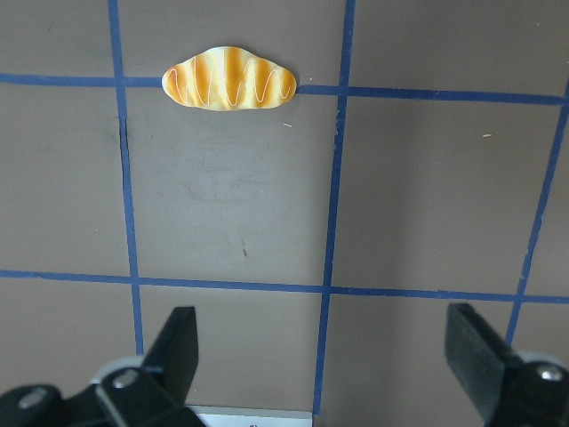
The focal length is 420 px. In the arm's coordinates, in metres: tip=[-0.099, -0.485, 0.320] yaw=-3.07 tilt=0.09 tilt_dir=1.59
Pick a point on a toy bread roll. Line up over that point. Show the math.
Toy bread roll: at (222, 79)
Spot straight below the gripper: (309, 164)
Offset right in the image: about -0.084 m
Offset up in the image: about 0.091 m
Image right, in the arm's axes = (cos(yaw), sin(yaw)) = (cos(-3.07), sin(-3.07)) = (-0.997, -0.072)
Image up, in the arm's axes = (-sin(yaw), cos(yaw)) = (0.072, -0.997)
Move = offset right * image right + offset up * image up = -0.084 * (-0.997, -0.072) + 0.091 * (0.072, -0.997) = (0.090, -0.085) m
Target = tip + move = (-0.099, -0.485) + (0.090, -0.085) = (-0.009, -0.570) m
Distance to move = sqrt(0.090^2 + (-0.085)^2) = 0.124 m
Already lined up (within 0.02 m)? 0.124 >= 0.02, so no
